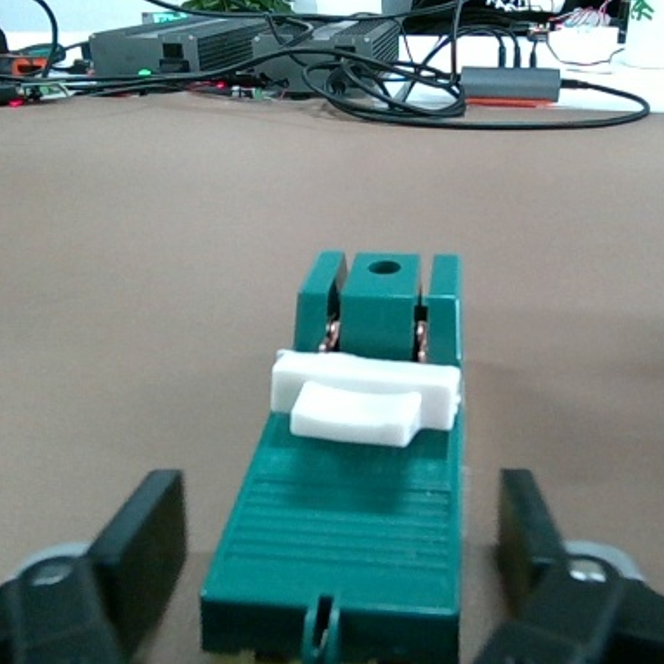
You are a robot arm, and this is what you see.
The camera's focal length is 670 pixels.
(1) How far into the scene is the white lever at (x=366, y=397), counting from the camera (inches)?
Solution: 5.5 in
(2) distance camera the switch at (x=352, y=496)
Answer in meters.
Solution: 0.131 m
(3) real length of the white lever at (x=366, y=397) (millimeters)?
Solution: 40 mm
